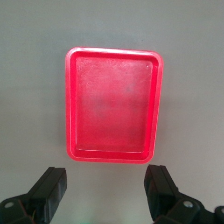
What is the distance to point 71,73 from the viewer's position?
50.5 centimetres

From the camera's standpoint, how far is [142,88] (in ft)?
1.73

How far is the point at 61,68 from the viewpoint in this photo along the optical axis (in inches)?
20.63

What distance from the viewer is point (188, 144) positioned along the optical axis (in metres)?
0.57

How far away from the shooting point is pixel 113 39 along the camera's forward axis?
0.50 metres

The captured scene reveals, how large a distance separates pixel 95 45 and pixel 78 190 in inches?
18.57

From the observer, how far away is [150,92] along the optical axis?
529 millimetres

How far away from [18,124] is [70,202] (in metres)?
0.32

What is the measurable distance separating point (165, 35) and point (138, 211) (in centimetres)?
58.2

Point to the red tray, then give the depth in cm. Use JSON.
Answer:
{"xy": [113, 50], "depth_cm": 48.9}

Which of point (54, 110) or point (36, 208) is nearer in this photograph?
point (36, 208)

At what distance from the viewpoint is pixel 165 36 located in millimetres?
494

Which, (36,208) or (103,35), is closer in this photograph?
(36,208)

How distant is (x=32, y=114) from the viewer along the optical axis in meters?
0.56

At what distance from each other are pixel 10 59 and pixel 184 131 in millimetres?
563

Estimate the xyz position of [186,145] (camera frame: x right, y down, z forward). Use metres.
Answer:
(0.238, 0.109, 0.569)

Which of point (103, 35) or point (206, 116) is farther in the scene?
point (206, 116)

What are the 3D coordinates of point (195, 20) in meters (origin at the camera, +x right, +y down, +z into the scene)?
(0.229, -0.251, 0.481)
